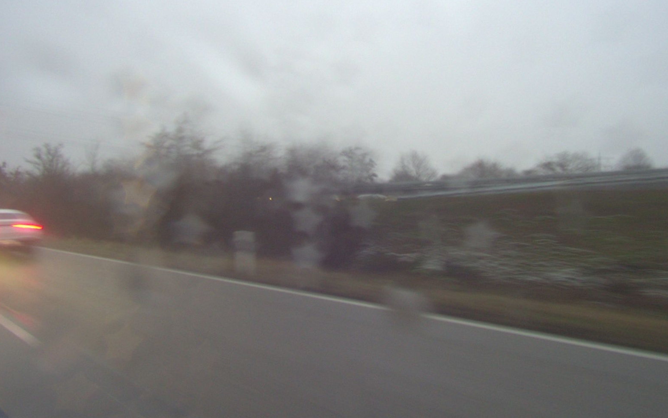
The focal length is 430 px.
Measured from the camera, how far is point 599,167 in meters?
17.4

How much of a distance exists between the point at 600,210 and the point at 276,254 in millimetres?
11224

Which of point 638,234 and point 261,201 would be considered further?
point 261,201

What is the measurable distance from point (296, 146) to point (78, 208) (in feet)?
62.6

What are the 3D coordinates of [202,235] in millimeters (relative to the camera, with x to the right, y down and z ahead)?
(-5379, 1053, 17456)

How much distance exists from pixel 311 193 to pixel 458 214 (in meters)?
6.36

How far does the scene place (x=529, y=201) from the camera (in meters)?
16.9

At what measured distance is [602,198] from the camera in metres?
15.1

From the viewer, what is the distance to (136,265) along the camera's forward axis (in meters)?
11.9

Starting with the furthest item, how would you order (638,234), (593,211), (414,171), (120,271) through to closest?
(414,171), (593,211), (638,234), (120,271)

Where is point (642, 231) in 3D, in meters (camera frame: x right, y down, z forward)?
(9.46, 0.69, 13.11)

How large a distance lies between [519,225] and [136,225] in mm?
17708

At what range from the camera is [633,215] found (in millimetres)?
13831

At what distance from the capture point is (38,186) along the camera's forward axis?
126 feet

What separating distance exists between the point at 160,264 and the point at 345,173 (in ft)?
30.9

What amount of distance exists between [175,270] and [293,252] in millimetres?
4561

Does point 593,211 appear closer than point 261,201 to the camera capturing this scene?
Yes

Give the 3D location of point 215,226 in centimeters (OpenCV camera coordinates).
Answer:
(-563, 80, 2029)

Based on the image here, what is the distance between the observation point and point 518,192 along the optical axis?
17.4 meters

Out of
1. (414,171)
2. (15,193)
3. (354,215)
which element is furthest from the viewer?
(414,171)

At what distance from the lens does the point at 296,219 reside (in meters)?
17.5

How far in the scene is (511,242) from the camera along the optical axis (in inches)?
613

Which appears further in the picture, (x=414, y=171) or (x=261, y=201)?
(x=414, y=171)
